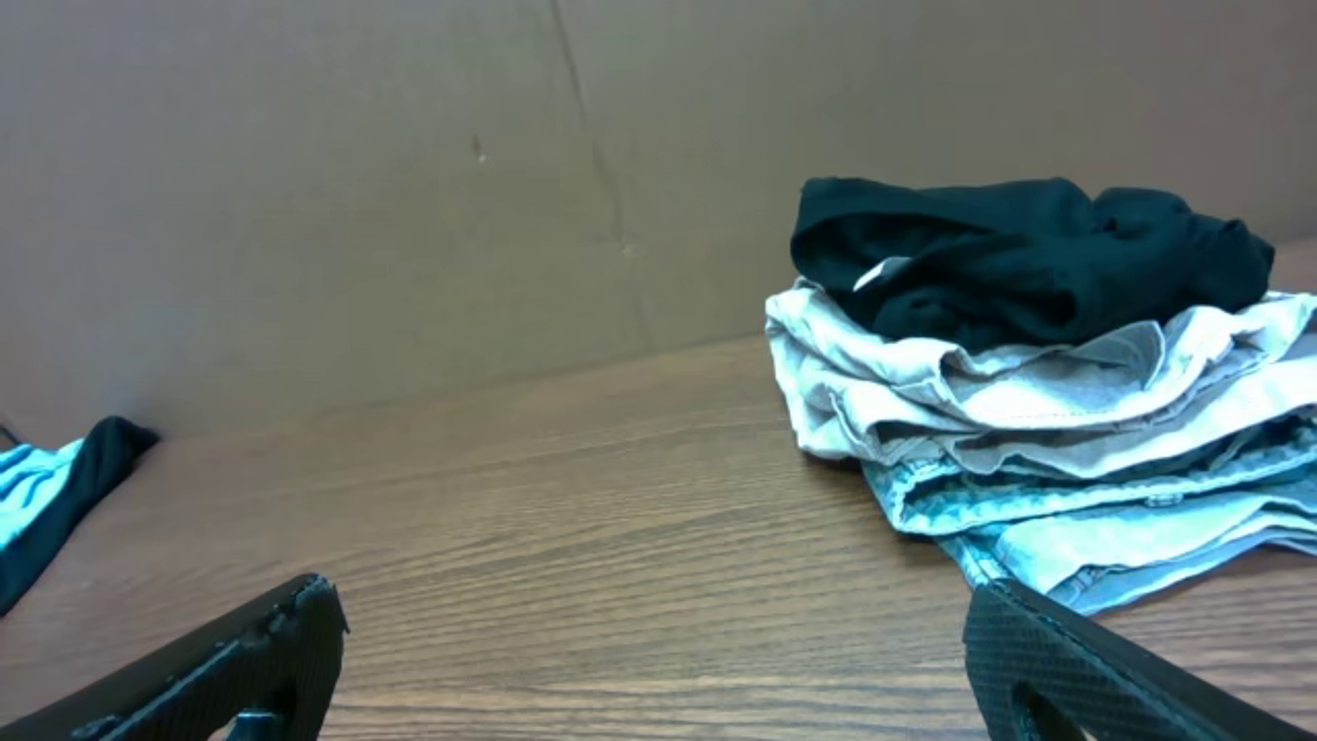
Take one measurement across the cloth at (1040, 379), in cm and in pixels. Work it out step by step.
True size ≈ 25.9 cm
Edges: (777, 374), (1225, 384)
Size in pixels = √((1225 - 777)² + (384 - 374)²) = 448 px
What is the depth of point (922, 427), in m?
0.314
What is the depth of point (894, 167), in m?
0.548
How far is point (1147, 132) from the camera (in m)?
0.517
